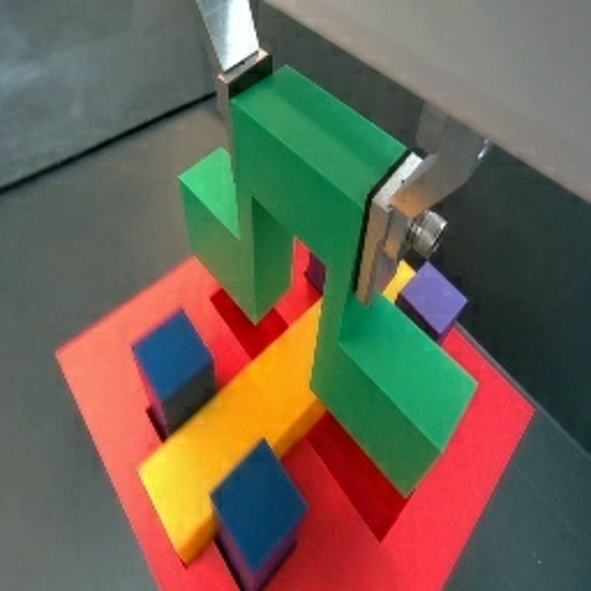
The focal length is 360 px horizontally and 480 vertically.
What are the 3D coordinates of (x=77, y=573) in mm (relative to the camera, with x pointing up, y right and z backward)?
(-131, -132, -223)

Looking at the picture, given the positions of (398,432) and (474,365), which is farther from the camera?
(474,365)

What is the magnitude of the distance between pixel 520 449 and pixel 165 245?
0.344 meters

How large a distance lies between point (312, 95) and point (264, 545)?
132 millimetres

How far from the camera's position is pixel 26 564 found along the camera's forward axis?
0.223 m

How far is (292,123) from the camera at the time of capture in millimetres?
124

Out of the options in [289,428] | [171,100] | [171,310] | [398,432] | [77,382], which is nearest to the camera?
[398,432]

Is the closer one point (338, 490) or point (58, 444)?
point (338, 490)

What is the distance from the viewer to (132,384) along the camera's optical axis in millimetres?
228

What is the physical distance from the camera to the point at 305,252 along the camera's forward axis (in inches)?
11.67

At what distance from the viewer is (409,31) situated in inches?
2.65

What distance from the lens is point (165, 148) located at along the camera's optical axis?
42.5cm

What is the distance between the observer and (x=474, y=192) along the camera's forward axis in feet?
0.994

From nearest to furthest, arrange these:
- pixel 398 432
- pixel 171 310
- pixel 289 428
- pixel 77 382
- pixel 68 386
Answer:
pixel 398 432 → pixel 289 428 → pixel 77 382 → pixel 171 310 → pixel 68 386

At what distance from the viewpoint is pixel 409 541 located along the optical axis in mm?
199

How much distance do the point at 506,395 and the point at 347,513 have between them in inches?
5.26

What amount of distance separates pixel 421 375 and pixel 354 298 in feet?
0.118

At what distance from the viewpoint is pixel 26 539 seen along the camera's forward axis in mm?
229

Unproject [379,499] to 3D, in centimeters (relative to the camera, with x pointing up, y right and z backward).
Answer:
(-10.4, 6.1, -24.2)

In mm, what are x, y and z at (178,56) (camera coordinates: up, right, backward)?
(230, -142, -460)

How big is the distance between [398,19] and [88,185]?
15.69 inches

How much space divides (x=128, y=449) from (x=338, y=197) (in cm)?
17.2

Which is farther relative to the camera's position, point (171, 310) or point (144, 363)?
point (171, 310)
